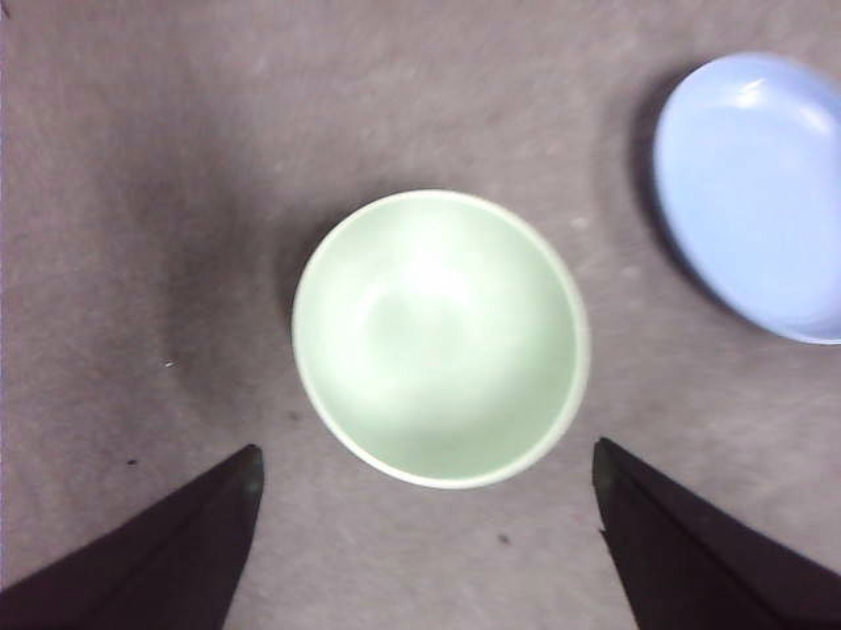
Let's figure out how wide the bowl is. Answer in meters.

0.139 m

Can you estimate how far the bowl at (440, 334) is from the plate at (764, 185), in meters?

0.252 m

Of the bowl and the plate, which lies nearer to the camera?

the bowl

